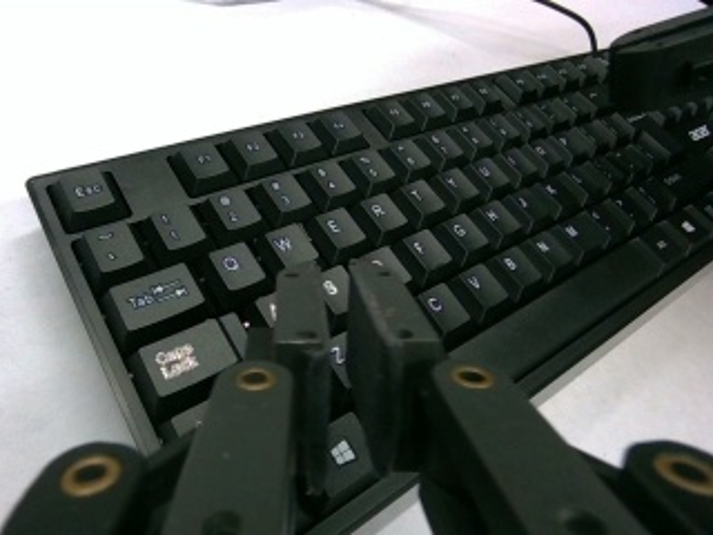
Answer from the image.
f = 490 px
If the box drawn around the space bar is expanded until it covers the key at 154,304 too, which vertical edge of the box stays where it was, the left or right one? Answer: right
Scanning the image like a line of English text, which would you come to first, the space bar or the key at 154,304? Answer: the key
